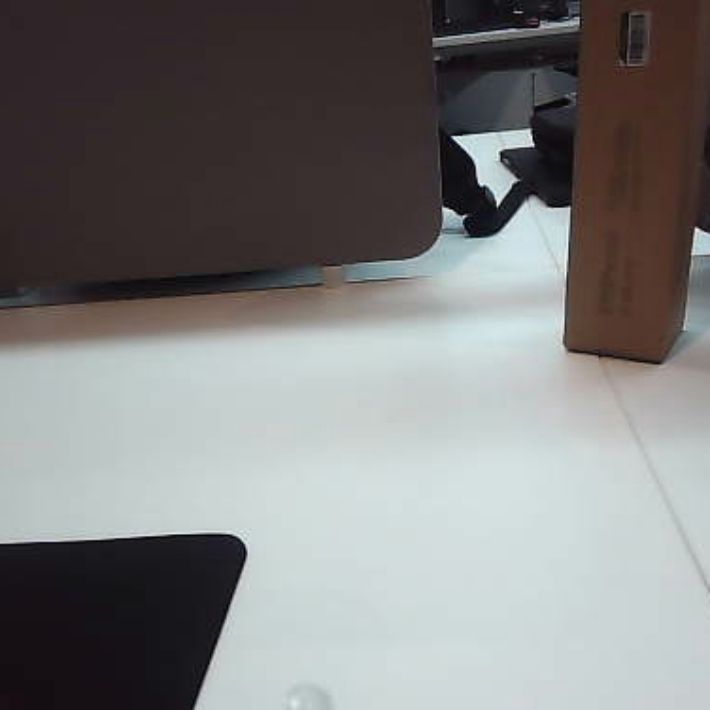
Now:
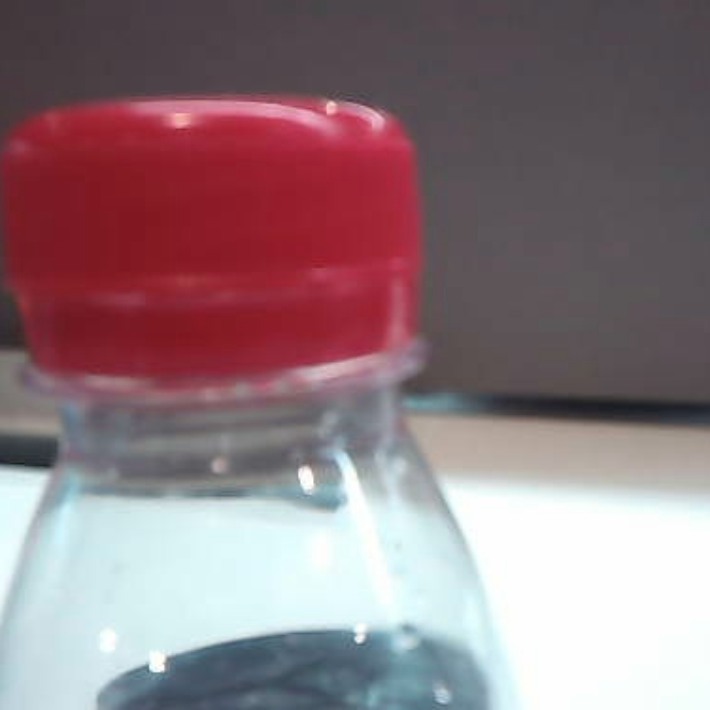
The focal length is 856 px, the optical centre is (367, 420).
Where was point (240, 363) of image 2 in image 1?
out of view
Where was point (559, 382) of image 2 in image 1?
[103, 263]
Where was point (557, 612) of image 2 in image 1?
[52, 403]
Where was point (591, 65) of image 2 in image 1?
[60, 20]
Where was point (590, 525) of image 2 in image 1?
[101, 354]
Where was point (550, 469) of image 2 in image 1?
[92, 326]
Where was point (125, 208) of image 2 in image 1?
out of view
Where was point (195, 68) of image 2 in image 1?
out of view
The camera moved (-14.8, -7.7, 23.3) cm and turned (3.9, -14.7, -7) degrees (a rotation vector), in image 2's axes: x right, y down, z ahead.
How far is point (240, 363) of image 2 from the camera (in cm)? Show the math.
Same point in image 1: out of view, so can't triangulate
Depth by eye ~ 8.1 cm
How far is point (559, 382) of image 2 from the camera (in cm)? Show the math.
Same point in image 1: (103, 263)
Lens distortion: small
With the camera's turn undone = (103, 263) rotated by (-3.9, 14.7, 7) degrees = (348, 312)
Parallax in x = 348 - 559 = -211 px
Pixels from centre = 348 - 367 = -19 px
Depth = (focal length * move right - pixels from centre * move ahead) / parallax = (856 * (-14.8) - (-19) * 23.3) / (-211) = (-12668.8 - (-442.7)) / (-211) = -12226.1 / (-211) = 57.9 cm
